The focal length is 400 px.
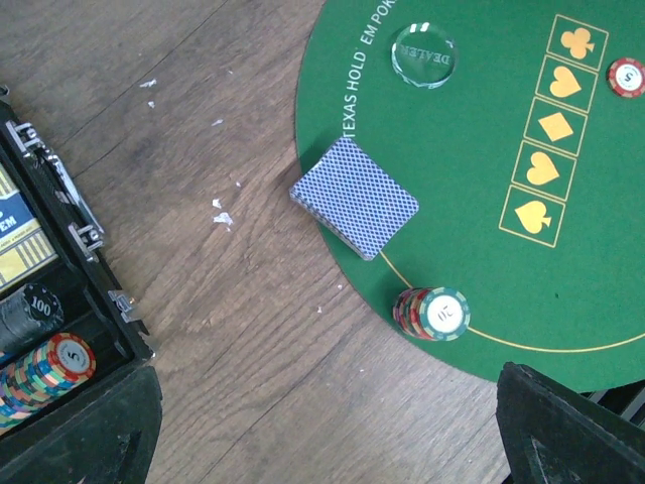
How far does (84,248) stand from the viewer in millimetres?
289

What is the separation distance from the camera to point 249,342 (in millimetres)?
331

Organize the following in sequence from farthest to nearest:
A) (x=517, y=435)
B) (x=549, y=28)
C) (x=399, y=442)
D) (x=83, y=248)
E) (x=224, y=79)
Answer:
(x=549, y=28) > (x=224, y=79) > (x=399, y=442) > (x=83, y=248) > (x=517, y=435)

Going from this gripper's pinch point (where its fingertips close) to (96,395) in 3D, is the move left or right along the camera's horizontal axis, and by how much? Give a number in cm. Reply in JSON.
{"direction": "left", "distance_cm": 4.6}

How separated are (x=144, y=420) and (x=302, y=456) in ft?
0.897

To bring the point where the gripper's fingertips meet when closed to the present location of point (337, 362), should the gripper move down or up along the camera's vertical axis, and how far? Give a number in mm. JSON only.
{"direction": "down", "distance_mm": 64}

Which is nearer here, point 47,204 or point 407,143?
point 47,204

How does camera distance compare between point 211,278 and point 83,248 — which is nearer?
point 83,248

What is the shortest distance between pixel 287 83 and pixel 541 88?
24.2 cm

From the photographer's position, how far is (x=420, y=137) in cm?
36.0

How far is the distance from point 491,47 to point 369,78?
0.125m

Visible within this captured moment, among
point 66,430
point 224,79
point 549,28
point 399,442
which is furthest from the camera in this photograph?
point 549,28

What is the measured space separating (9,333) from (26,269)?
0.157 feet

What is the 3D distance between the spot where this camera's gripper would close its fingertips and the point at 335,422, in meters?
0.260

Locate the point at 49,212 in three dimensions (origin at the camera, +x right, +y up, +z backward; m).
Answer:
(-0.205, 0.025, -0.290)

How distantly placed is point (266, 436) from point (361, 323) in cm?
12.1

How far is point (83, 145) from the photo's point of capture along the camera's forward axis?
1.115ft

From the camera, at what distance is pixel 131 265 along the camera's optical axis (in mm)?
331

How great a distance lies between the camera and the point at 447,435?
33.4 cm

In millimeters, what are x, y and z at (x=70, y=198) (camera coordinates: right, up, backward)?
(-212, 39, -323)

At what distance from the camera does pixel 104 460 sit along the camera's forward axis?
75 mm

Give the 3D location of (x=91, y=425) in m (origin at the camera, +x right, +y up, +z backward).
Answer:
(-0.041, -0.031, -0.068)

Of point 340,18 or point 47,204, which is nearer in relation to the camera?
point 47,204

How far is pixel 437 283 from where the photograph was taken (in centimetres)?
34.6

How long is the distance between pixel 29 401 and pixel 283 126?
11.22 inches

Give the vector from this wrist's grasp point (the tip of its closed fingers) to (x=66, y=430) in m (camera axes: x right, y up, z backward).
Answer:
(-0.043, 0.005, 0.031)

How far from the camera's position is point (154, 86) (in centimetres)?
35.1
